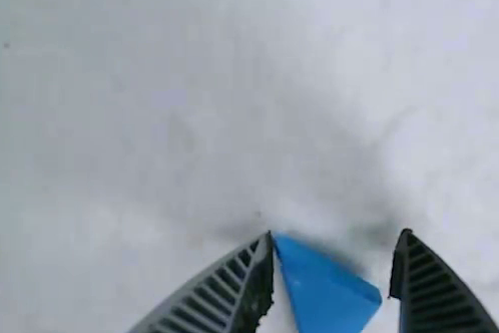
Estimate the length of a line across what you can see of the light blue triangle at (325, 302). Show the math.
True size ≈ 2.3 cm
Opposite edges: (293, 311), (377, 288)
Size in the image = √((377 − 293)² + (311 − 288)²) = 87 px
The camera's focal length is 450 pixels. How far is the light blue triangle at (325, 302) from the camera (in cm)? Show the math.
Depth = focal length × true size / size in the image = 450 × 2.3 / 87 = 11.9 cm
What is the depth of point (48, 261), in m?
0.124
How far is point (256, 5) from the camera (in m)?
0.104
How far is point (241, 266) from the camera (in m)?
0.104
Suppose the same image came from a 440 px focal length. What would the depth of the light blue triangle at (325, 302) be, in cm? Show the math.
Depth = focal length × true size / size in the image = 440 × 2.3 / 87 = 11.6 cm
